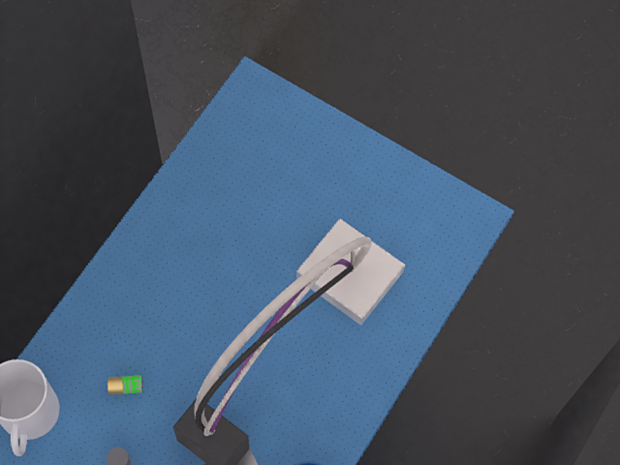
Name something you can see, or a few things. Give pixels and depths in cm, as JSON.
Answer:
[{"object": "mug", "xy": [23, 401], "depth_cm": 193.9}]

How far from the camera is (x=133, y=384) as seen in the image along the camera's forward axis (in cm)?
193.1

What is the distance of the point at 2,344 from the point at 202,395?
3.332ft

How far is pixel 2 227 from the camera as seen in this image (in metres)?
2.302

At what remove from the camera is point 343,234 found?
201.7 cm

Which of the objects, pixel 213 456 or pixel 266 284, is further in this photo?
pixel 266 284

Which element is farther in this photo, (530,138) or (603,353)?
(530,138)

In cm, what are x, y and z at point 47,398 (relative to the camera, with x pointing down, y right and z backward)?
(23.6, -37.2, -184.6)

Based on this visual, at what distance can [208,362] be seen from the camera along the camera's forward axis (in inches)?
77.66

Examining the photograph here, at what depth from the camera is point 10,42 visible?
196.1 centimetres

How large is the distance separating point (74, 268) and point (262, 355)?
88.9 cm

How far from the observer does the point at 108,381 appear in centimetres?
193.2

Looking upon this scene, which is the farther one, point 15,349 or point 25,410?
point 15,349

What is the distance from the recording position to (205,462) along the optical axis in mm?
1908

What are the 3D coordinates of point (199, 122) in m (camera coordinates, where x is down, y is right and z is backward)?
(-0.180, -0.181, -2.124)

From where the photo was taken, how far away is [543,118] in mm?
3049

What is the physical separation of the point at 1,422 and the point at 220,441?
0.314 m

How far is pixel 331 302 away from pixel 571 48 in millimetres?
1379
